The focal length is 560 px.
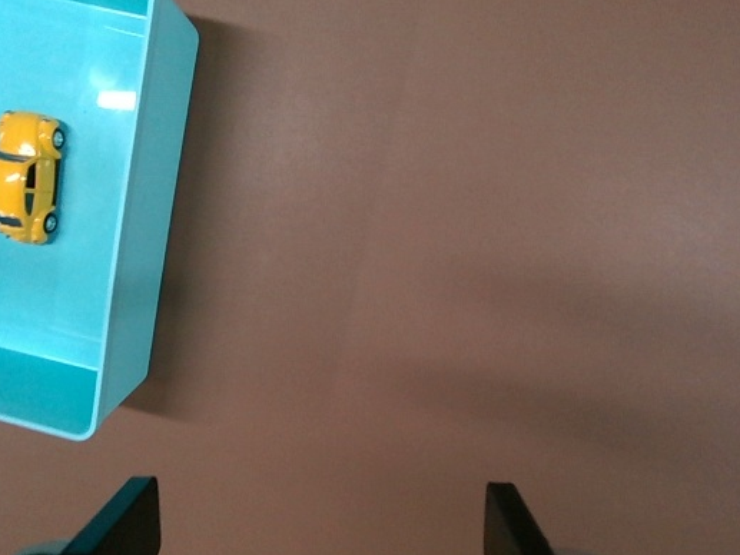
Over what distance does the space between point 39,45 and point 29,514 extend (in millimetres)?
422

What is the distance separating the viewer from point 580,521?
47.5 cm

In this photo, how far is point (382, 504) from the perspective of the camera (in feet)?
1.588

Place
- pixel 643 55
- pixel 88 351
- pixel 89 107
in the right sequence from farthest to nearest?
pixel 88 351, pixel 89 107, pixel 643 55

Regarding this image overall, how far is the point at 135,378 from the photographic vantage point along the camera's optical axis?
0.451 m

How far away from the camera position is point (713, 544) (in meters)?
0.471

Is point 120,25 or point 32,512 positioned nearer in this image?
point 120,25

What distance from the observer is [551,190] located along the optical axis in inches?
17.26

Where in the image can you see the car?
(25, 178)

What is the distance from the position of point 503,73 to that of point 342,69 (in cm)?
12.2

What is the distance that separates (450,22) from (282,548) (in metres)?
0.469

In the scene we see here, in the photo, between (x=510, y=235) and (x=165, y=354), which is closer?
(x=510, y=235)

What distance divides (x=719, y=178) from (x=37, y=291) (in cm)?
56.6

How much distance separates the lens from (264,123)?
0.445 m

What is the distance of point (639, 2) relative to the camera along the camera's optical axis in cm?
41.6

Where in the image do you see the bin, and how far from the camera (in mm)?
(142,241), 406 mm

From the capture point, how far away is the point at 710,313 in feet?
1.457

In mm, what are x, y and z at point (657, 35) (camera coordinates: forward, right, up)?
(419, 212, 178)

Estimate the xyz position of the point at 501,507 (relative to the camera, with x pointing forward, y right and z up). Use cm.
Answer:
(13.2, 3.2, -5.6)
